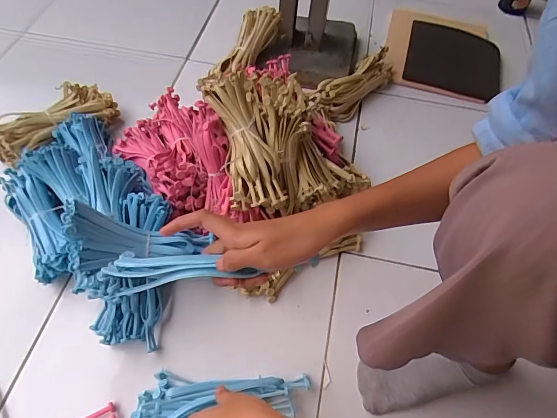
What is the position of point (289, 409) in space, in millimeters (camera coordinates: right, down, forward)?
(14, 256, 487)

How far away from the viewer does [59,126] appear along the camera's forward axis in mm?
669

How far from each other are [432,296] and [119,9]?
123.7 centimetres

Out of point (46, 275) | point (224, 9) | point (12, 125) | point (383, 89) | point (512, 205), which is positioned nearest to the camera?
point (512, 205)

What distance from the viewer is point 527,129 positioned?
0.306 meters

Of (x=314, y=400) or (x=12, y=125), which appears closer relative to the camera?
(x=314, y=400)

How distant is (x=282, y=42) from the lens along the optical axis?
793mm

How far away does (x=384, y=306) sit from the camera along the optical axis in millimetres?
581

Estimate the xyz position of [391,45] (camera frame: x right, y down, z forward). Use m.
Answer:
(0.280, -0.406, 0.945)

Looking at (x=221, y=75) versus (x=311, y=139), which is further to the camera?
(x=221, y=75)

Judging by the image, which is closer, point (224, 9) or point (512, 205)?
point (512, 205)

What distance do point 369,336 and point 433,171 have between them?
0.168 meters

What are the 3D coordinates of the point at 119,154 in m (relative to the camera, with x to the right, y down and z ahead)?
(-0.278, -0.095, 0.666)

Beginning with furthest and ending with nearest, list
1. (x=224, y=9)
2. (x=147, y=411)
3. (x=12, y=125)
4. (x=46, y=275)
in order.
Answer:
(x=224, y=9), (x=12, y=125), (x=46, y=275), (x=147, y=411)

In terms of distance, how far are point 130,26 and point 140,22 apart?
0.039m

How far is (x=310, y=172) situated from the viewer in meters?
0.583

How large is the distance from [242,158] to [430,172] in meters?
0.252

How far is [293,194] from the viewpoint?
22.64 inches

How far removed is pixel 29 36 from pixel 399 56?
2.876ft

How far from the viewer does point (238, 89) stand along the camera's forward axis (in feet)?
1.756

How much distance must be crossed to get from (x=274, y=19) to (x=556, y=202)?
2.211ft

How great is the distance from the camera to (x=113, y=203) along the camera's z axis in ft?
1.829

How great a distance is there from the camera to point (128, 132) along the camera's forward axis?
2.139 ft
